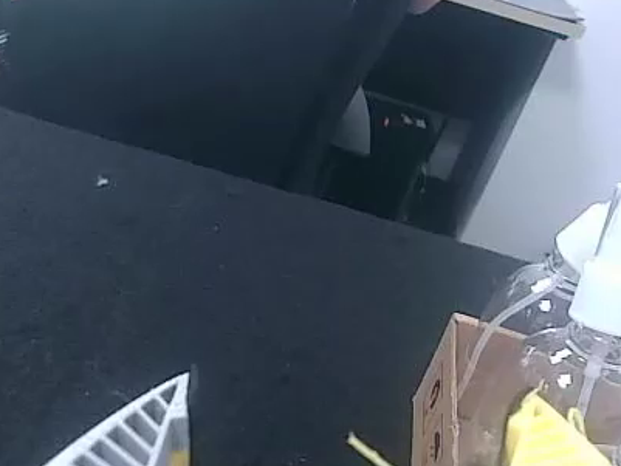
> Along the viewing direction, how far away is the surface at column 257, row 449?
0.300 metres
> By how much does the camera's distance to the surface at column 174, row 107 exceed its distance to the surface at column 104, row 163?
0.308 metres
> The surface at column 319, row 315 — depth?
0.393 metres
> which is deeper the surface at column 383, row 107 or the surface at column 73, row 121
The surface at column 383, row 107
